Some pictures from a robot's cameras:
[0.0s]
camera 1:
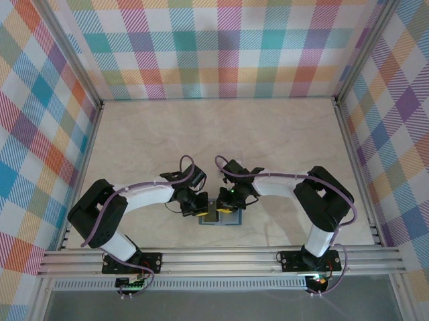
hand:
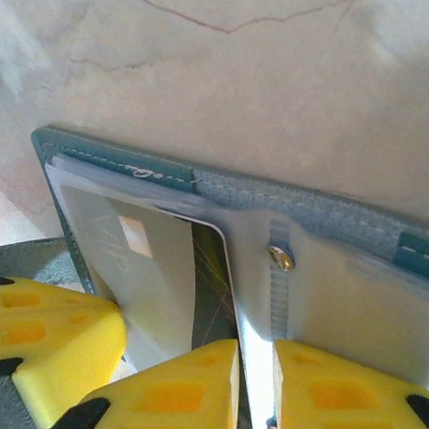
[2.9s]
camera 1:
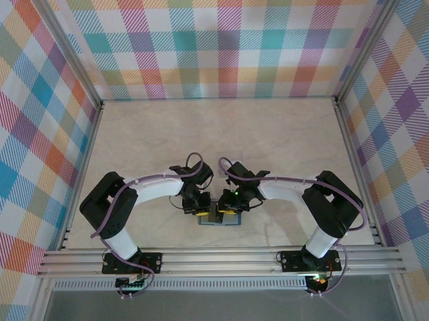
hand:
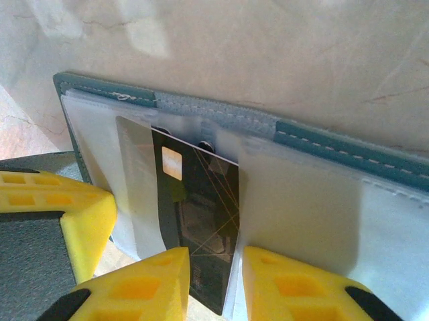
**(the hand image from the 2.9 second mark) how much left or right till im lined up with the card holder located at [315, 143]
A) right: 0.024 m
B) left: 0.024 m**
A) right: 0.024 m

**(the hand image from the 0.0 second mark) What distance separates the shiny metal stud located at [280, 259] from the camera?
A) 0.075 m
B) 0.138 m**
A) 0.075 m

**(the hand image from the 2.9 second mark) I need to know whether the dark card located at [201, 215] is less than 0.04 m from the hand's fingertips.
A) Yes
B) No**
A) Yes

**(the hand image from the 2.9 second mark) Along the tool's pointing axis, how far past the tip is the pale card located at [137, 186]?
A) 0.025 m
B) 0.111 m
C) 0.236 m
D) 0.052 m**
A) 0.025 m

